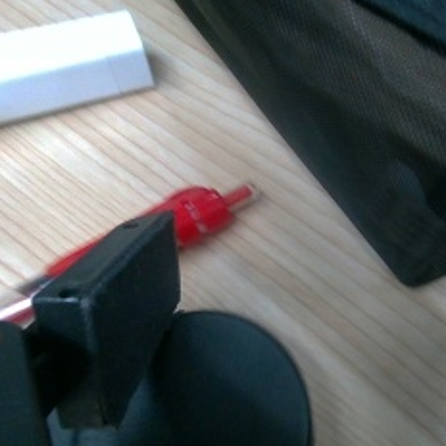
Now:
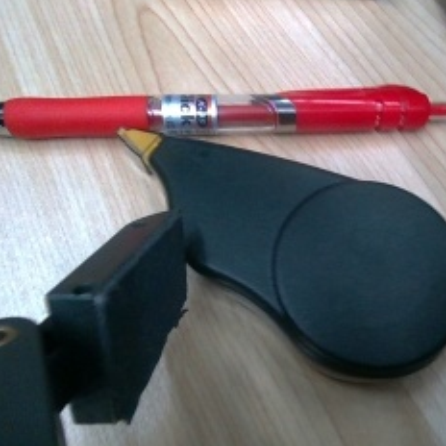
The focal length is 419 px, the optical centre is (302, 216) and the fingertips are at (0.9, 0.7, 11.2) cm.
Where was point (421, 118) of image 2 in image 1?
[224, 215]
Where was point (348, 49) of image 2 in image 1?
[138, 158]
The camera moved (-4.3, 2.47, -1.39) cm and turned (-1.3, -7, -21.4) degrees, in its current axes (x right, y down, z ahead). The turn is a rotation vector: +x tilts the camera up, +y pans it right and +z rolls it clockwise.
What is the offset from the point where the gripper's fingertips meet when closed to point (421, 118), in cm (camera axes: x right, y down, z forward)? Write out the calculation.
In image 1: (224, 215)
Lens distortion: small
With the camera's turn undone = (224, 215) rotated by (1.3, 7, 21.4) degrees = (282, 187)
Disparity in x = 282 - 421 = -139 px
Pixels from centre = 282 - 302 = -20 px
Depth = (focal length * move right - pixels from centre * move ahead) / disparity = (419 * (-4.3) - (-20) * (-1.39)) / (-139) = (-1801.7 - 27.8) / (-139) = -1829.5 / (-139) = 13.2 cm
Right of the camera = (x - centre x) * depth / focal length = (421 - 302) * 13.2 / 419 = 3.7 cm
Down from the camera = (y - centre y) * depth / focal length = (118 - 216) * 13.2 / 419 = -3.1 cm
From the fingertips = (right, down, depth) - fingertips = (3.7, -3.1, 13.2) - (0.9, 0.7, 11.2) = (2.8, -3.8, 2.0) cm
Is that point where the fingertips would close? no
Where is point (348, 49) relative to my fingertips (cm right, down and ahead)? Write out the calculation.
In image 1: (138, 158)
Lens distortion: small
With the camera's turn undone = (138, 158) rotated by (1.3, 7, 21.4) degrees = (226, 106)
Disparity in x = 226 - 348 = -122 px
Pixels from centre = 226 - 302 = -76 px
Depth = (focal length * move right - pixels from centre * move ahead) / disparity = (419 * (-4.3) - (-76) * (-1.39)) / (-122) = (-1801.7 - 105.64) / (-122) = -1907.34 / (-122) = 15.6 cm
Right of the camera = (x - centre x) * depth / focal length = (348 - 302) * 15.6 / 419 = 1.7 cm
Down from the camera = (y - centre y) * depth / focal length = (49 - 216) * 15.6 / 419 = -6.2 cm
From the fingertips = (right, down, depth) - fingertips = (1.7, -6.2, 15.6) - (0.9, 0.7, 11.2) = (0.8, -6.9, 4.4) cm
Is that point where the fingertips would close? no
